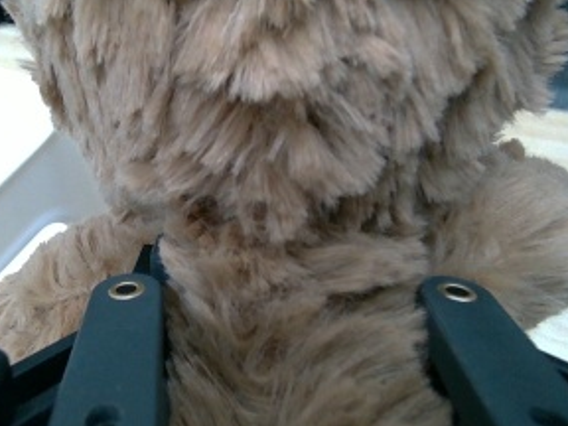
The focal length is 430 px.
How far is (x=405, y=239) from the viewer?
0.278 ft

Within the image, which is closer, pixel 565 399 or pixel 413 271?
pixel 565 399

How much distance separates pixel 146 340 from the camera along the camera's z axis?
6.0 centimetres

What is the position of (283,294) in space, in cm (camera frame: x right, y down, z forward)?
(0.0, 1.4, 7.3)

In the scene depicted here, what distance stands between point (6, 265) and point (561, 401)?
0.614 feet

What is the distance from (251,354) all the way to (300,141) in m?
0.036

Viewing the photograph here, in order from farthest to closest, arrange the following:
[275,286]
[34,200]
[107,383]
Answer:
[34,200]
[275,286]
[107,383]

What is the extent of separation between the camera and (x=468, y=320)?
0.070 metres

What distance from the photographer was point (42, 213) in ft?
0.584

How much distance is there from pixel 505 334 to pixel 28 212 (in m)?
0.176

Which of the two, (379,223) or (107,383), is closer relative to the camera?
(107,383)

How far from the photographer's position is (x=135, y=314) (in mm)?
65

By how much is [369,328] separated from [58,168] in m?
0.161

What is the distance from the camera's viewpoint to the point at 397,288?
8.0 centimetres

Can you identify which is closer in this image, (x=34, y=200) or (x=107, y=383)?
(x=107, y=383)

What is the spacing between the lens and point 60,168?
0.181 meters

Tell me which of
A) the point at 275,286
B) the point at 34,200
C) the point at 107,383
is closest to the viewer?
the point at 107,383

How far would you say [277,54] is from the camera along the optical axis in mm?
62

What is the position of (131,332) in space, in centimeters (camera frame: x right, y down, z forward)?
(-2.3, 1.8, 6.1)

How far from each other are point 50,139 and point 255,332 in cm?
14.8

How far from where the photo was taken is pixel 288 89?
0.063m

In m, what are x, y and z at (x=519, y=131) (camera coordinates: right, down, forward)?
(0.189, -0.067, 0.371)
